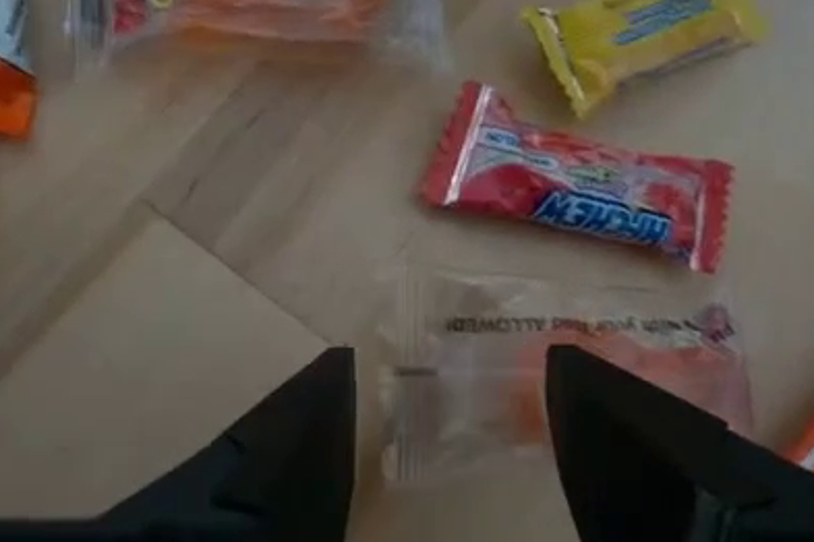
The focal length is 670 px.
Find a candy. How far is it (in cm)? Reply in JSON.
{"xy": [522, 172], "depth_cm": 12.7}
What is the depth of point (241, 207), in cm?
12.3
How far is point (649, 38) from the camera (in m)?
0.140
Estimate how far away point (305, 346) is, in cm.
12.0
